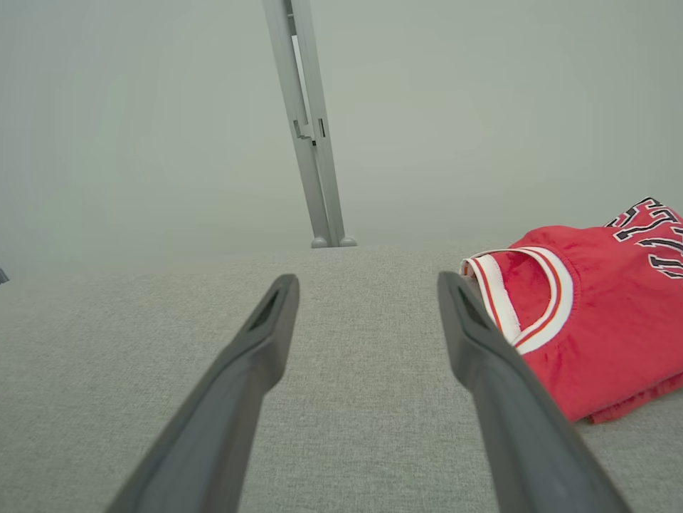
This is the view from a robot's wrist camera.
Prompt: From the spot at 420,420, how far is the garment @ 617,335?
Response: ~5.8 in

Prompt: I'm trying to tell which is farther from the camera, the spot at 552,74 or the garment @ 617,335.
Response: The spot at 552,74

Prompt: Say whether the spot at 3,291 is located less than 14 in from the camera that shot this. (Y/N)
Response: N

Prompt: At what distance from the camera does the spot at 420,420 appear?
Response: ~9.4 in

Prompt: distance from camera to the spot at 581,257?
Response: ~11.1 in

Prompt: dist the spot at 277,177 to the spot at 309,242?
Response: ~6.6 in

